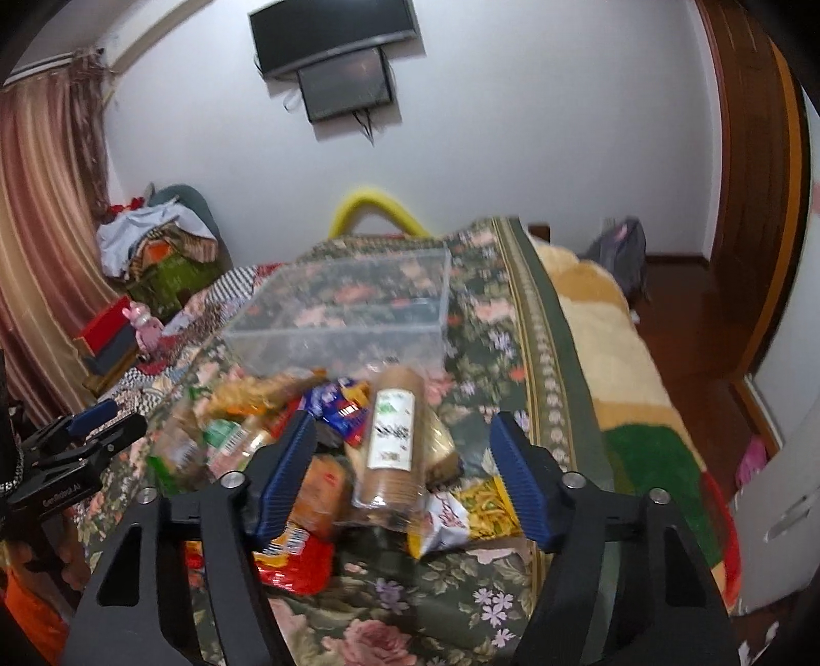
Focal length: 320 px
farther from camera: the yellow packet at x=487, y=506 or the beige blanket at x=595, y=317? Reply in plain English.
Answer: Given the yellow packet at x=487, y=506 and the beige blanket, the farther one from the lens is the beige blanket.
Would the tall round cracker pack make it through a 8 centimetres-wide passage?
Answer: Yes
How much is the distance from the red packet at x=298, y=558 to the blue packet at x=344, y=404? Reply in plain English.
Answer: Going straight from the red packet at x=298, y=558 to the blue packet at x=344, y=404 covers 12.0 centimetres.
